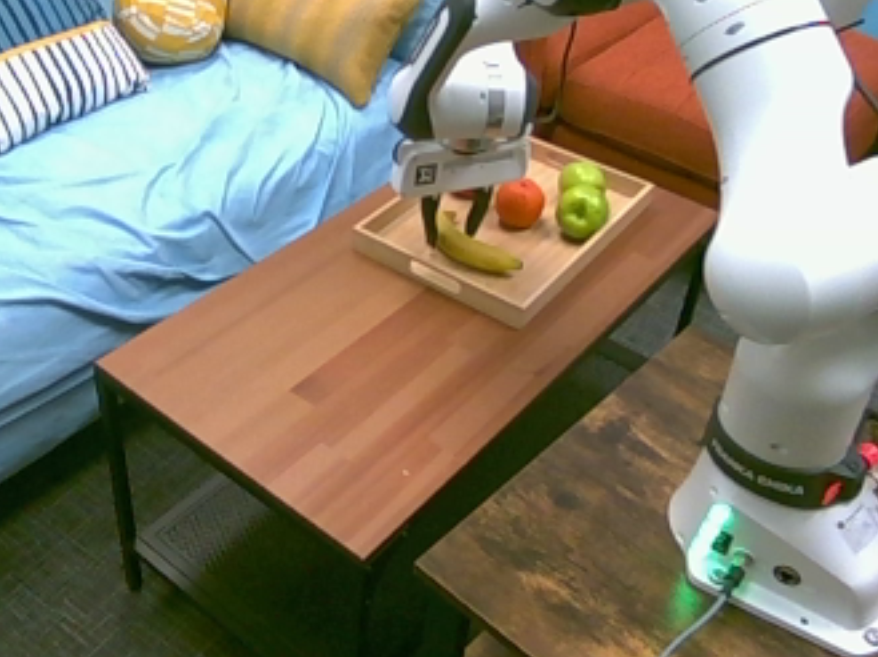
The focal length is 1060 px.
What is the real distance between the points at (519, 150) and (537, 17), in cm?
38.6
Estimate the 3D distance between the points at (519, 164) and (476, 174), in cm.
6.6
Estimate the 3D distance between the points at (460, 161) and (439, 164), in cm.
3.2
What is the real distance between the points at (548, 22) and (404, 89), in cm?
22.4
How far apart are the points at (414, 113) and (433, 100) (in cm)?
3.4
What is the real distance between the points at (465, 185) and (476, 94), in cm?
22.5
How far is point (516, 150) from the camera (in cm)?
146.8
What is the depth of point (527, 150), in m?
1.47
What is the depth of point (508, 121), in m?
1.29
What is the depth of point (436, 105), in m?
1.25
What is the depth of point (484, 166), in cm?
146.5
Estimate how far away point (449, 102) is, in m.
1.26
